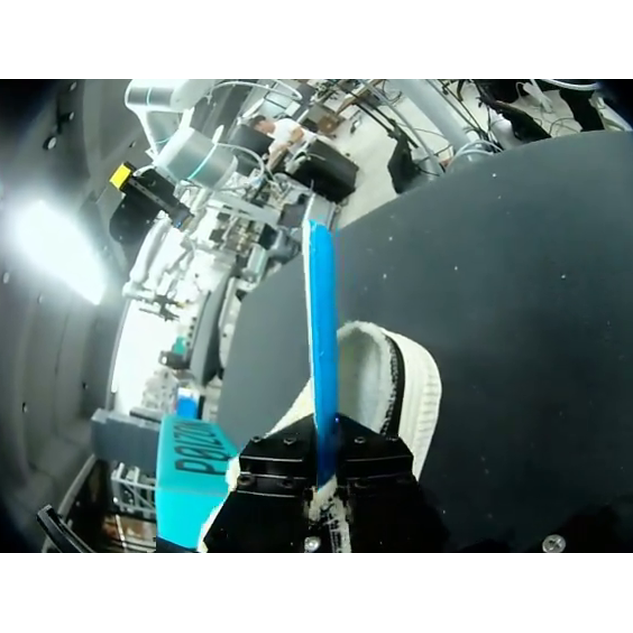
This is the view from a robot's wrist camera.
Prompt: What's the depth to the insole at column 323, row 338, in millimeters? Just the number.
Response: 99

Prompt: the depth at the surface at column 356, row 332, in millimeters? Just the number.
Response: 155

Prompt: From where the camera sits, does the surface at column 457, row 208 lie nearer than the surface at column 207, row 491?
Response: yes

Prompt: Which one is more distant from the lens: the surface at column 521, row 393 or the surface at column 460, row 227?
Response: surface at column 460, row 227

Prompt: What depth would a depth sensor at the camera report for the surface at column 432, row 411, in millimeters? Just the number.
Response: 124

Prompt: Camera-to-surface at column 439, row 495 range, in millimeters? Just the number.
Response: 102

